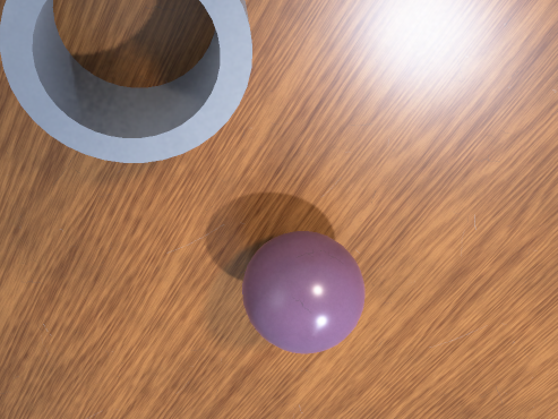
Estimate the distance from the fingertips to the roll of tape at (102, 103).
Around 23.4 cm, I'd say.
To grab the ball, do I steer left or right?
Confirmed: right.
